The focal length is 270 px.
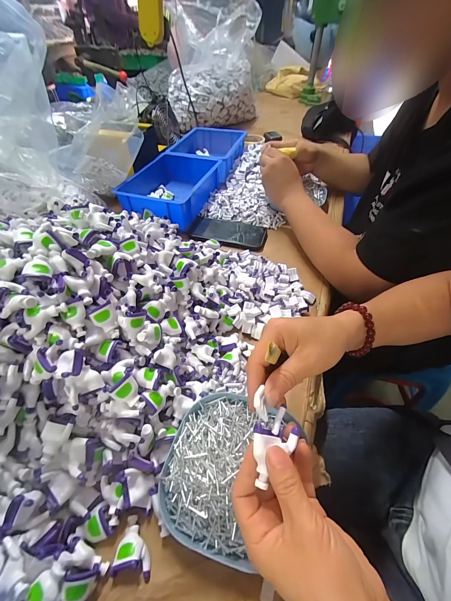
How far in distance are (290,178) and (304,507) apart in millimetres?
560

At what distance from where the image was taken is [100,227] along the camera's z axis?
36.8cm

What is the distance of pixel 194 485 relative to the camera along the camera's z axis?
0.259 metres

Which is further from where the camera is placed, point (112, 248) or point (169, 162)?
point (169, 162)

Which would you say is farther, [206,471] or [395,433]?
[395,433]

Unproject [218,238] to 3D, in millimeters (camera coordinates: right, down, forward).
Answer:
(-15, -134, 581)

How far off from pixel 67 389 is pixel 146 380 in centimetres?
7.7

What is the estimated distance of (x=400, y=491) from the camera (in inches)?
13.32

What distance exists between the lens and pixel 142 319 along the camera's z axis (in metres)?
0.311

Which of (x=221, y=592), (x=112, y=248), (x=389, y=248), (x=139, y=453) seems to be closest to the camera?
(x=221, y=592)

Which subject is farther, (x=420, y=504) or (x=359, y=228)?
(x=359, y=228)

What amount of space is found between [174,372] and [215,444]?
9.6 centimetres

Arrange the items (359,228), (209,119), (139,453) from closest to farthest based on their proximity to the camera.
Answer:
1. (139,453)
2. (359,228)
3. (209,119)

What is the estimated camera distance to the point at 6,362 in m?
0.265

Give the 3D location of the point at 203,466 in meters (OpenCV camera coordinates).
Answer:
(-0.021, 0.161, 0.262)

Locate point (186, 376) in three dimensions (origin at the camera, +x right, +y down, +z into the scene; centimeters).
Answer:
(-5.0, 10.0, 35.5)

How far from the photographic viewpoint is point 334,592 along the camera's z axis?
0.153 meters

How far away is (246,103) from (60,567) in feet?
5.248

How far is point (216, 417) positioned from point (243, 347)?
0.407 feet

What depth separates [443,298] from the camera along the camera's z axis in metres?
0.314

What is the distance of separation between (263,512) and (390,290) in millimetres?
283

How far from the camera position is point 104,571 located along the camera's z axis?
9.62 inches

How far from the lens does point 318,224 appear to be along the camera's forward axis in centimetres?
54.3
